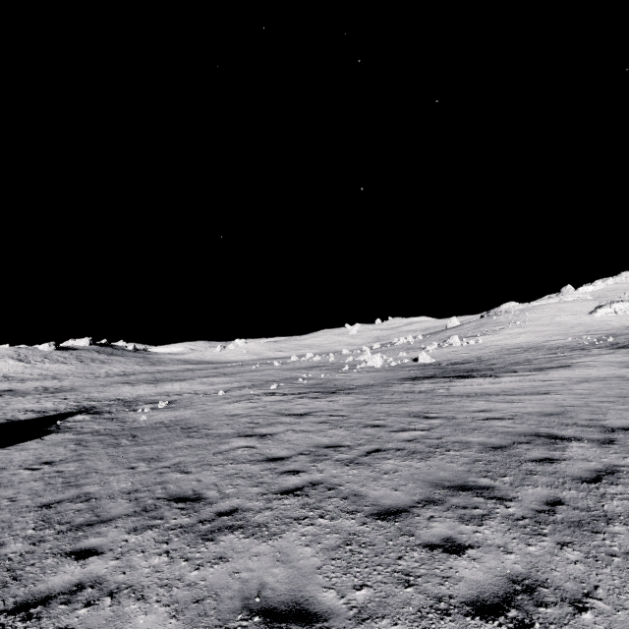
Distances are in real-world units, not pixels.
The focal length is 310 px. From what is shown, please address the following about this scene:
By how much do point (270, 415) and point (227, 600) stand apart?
1099 centimetres

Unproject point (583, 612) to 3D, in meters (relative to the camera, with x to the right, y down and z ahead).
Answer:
(2.79, 3.10, 3.27)

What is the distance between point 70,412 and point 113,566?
22155 millimetres

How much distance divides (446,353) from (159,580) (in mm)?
41211

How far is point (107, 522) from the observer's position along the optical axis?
6211mm

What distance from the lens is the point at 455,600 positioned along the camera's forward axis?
3.58 meters

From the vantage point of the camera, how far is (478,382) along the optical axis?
60.3 ft

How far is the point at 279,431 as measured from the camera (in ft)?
38.3

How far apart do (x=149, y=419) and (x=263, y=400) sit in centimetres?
645

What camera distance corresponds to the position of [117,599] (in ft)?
13.5

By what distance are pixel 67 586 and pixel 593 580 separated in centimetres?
686

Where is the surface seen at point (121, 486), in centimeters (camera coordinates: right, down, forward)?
(-496, 440, 807)

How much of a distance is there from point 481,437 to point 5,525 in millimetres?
11410

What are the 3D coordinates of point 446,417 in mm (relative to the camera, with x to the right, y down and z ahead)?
(4781, 3715, 11375)

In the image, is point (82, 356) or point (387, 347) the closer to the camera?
point (387, 347)

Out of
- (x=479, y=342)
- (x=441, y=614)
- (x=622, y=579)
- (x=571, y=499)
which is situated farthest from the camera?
(x=479, y=342)

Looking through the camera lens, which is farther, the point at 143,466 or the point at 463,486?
the point at 143,466

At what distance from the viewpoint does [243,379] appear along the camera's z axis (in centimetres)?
3319

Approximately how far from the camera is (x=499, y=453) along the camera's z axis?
299 inches

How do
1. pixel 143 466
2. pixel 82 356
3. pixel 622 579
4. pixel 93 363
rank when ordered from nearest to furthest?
pixel 622 579, pixel 143 466, pixel 93 363, pixel 82 356

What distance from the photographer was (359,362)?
144 feet

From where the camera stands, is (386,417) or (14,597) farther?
(386,417)

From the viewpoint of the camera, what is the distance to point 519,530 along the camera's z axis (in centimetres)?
468
